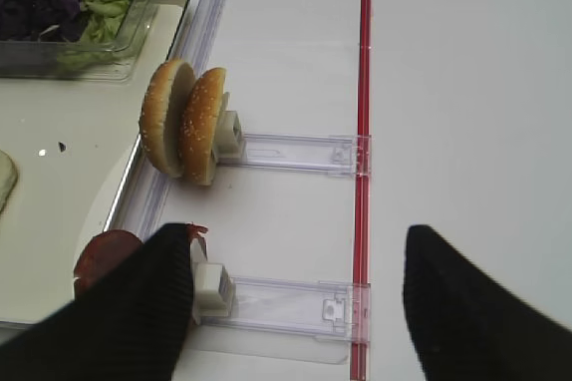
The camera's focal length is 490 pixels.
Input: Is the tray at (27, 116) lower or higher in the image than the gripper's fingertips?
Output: higher
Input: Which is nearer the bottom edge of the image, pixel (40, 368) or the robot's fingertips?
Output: pixel (40, 368)
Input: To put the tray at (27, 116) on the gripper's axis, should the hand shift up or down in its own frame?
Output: down
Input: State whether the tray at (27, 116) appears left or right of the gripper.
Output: left
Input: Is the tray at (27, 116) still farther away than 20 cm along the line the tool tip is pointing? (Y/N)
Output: Y
